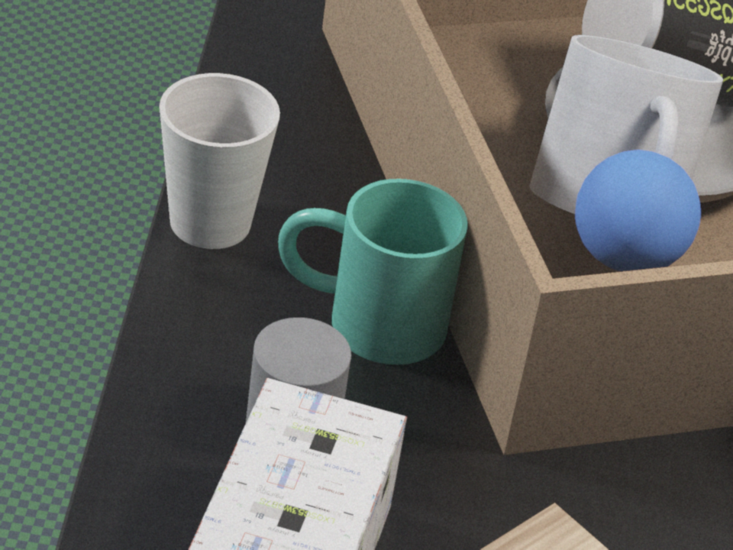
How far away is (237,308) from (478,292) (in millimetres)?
144

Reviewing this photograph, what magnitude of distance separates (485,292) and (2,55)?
1717 millimetres

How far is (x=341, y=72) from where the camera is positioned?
1363 mm

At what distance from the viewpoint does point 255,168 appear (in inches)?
46.51

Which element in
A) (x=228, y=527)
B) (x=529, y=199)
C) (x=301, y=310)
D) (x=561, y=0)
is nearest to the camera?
(x=228, y=527)

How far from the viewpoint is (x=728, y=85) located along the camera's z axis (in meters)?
1.294

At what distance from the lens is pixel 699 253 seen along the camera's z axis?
1.262 m

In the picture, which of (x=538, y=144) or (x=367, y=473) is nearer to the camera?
(x=367, y=473)

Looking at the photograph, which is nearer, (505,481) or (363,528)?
(363,528)

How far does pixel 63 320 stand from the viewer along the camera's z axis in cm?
236.1

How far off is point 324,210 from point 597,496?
21.8 centimetres

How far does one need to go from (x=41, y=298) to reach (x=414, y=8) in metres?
1.249

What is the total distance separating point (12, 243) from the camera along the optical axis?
2.449 m

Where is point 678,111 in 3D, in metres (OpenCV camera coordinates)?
(0.176, -0.092, 1.156)

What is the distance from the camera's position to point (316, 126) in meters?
1.319

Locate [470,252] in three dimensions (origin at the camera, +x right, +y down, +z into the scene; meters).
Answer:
(0.058, -0.013, 1.142)

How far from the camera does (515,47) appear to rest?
140.4cm
